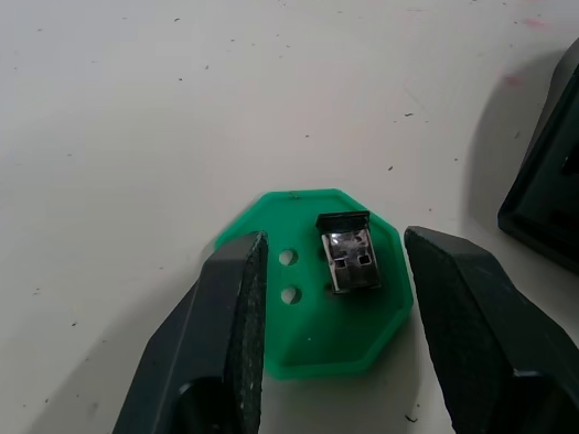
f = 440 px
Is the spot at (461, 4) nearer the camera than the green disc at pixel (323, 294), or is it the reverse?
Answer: The green disc at pixel (323, 294)
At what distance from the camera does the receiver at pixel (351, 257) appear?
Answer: 0.104 meters
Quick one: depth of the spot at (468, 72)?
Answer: 0.145 meters
